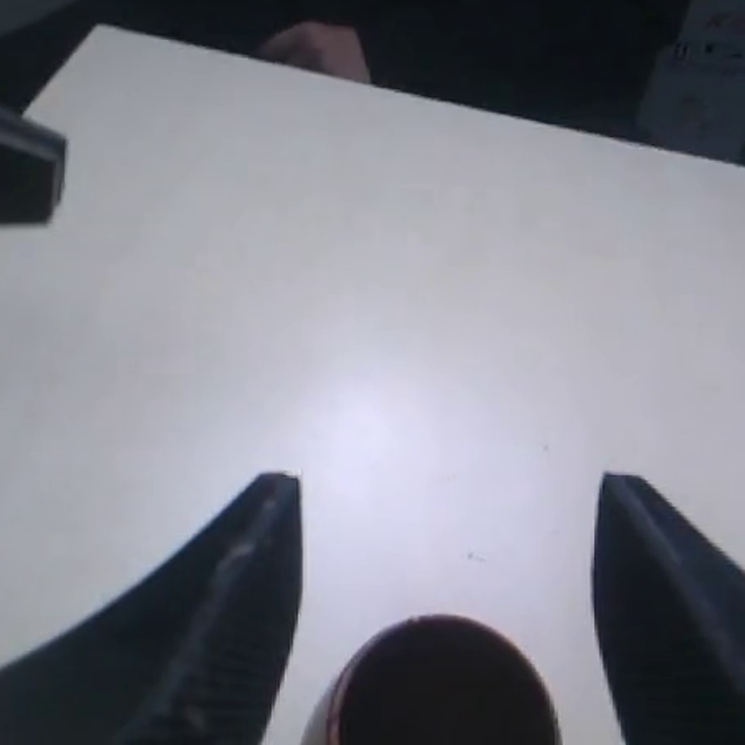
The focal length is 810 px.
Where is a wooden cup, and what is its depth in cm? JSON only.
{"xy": [442, 689], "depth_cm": 26.9}
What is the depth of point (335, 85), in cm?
63.5
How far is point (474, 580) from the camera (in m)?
0.346
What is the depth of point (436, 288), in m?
0.481
